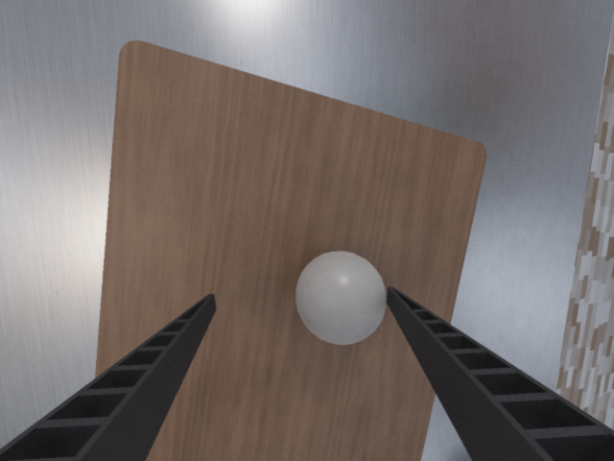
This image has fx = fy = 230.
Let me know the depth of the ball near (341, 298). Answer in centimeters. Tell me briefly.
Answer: Roughly 11.9 cm.
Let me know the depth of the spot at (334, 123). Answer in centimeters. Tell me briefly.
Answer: Roughly 16.1 cm.
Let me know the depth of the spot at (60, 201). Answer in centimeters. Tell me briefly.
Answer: Roughly 12.7 cm.
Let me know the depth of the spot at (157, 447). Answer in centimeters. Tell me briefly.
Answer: Roughly 15.8 cm.
